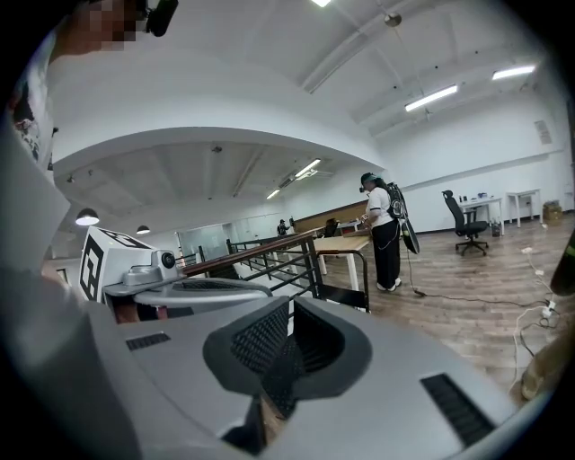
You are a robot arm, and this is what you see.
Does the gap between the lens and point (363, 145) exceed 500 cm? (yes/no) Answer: No
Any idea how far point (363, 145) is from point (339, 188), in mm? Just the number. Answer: 2352
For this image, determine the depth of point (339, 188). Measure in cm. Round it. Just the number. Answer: 497
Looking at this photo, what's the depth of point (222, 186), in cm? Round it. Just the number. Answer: 526
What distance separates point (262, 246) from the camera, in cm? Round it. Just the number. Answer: 116
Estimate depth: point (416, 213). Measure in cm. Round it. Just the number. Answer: 305
